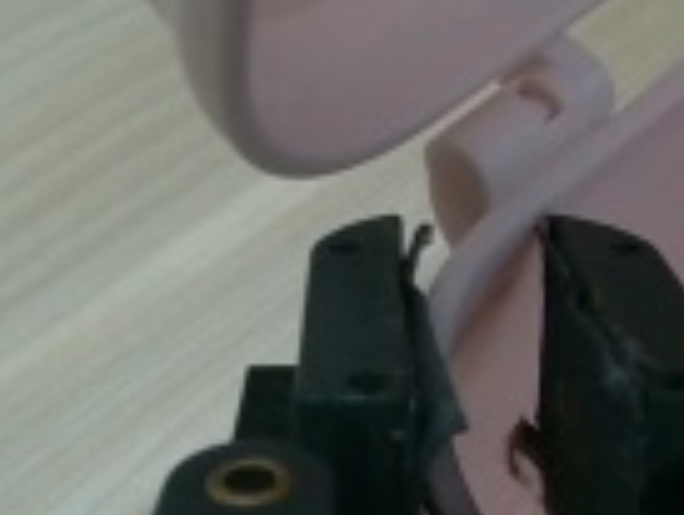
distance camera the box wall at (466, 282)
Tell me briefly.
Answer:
0.092 metres or so.
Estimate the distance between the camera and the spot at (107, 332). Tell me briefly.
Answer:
I'd say 0.239 metres.
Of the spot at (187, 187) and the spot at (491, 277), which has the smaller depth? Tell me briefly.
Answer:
That's the spot at (491, 277).
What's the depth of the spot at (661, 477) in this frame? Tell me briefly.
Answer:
I'd say 0.071 metres.
